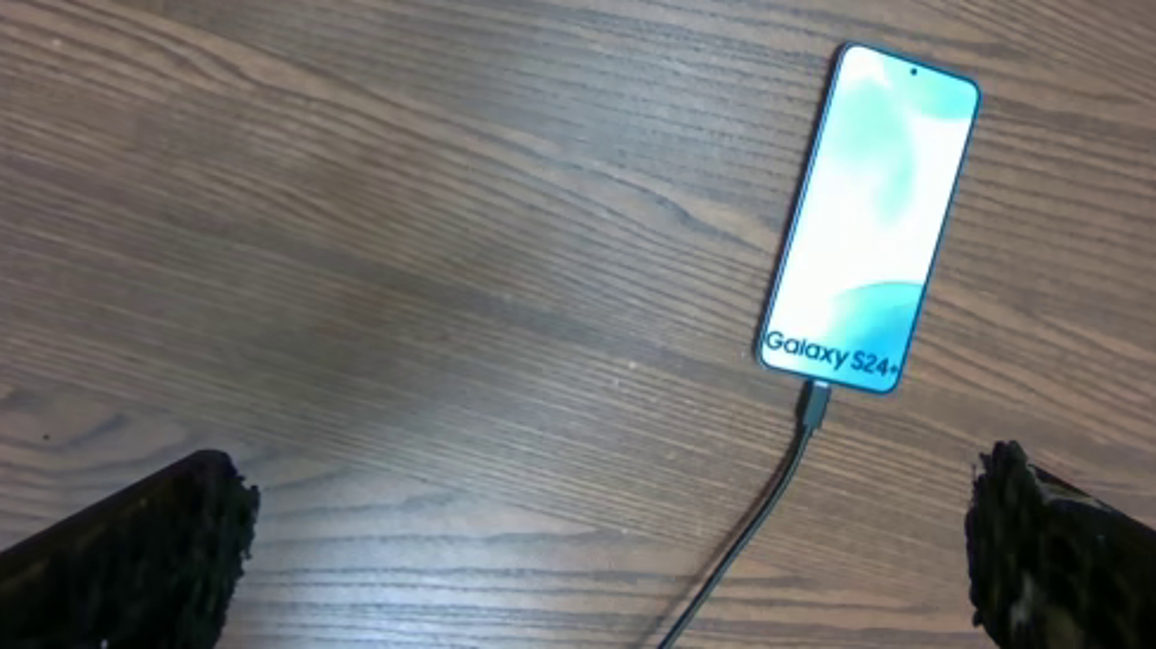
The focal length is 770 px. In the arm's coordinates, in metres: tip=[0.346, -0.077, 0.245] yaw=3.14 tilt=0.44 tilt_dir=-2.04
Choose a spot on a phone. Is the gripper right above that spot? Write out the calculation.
Phone: at (898, 105)
Going straight down, the gripper lands at: (502, 261)
Offset right in the picture ≈ 0.184 m
Offset up in the picture ≈ 0.072 m
Picture right, in the arm's axes = (cos(yaw), sin(yaw)) = (cos(3.14), sin(3.14)) = (-1.000, 0.002)
Picture up, in the arm's axes = (-sin(yaw), cos(yaw)) = (-0.002, -1.000)
Move = offset right × picture right + offset up × picture up = 0.184 × (-1.000, 0.002) + 0.072 × (-0.002, -1.000) = (-0.184, -0.072) m
Target = tip + move = (0.346, -0.077) + (-0.184, -0.072) = (0.162, -0.149) m
Length of the move = √((-0.184)² + (-0.072)²) = 0.198 m
Lined up (within 0.02 m)? 0.198 ≥ 0.02, so no
